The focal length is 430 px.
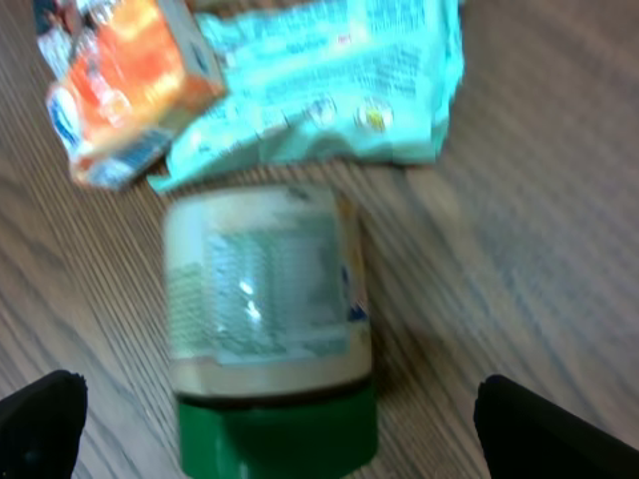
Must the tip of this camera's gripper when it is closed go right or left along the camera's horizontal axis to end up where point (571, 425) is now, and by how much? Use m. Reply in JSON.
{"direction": "right", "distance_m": 0.048}

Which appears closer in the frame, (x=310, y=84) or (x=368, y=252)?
(x=310, y=84)

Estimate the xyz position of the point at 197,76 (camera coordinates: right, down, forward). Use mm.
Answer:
(-43, -58, 150)

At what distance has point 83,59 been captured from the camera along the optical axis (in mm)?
164

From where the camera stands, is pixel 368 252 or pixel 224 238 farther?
pixel 368 252

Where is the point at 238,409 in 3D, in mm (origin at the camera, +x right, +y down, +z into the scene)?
(-22, 45, 114)

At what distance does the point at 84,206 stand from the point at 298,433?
15.6cm

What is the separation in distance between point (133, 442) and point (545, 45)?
0.24 m

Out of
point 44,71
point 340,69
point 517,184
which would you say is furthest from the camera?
point 44,71

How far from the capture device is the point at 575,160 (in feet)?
0.56

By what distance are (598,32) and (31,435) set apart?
21.9cm

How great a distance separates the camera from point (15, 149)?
21.3 cm

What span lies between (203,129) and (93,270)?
0.09 metres

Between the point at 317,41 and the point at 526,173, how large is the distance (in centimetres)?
9.4

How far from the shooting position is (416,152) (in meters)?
0.15

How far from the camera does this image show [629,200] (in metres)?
0.17

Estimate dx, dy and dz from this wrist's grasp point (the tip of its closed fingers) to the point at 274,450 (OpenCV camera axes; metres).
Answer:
(-0.003, 0.021, 0.019)

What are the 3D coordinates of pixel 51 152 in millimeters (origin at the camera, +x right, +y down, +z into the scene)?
(-137, -45, 209)

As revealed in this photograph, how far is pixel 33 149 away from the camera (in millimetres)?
211

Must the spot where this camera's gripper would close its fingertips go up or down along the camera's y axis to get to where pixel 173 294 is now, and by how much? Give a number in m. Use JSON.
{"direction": "up", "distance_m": 0.018}

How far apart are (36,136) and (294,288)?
0.595 ft

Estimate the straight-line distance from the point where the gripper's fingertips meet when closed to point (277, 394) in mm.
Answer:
21

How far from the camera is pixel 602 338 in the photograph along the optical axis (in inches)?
6.38

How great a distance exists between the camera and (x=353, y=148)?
0.511ft

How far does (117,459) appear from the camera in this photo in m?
0.19

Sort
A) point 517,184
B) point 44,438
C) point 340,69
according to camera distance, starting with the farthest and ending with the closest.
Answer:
point 517,184
point 340,69
point 44,438

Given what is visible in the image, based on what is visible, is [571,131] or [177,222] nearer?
[177,222]
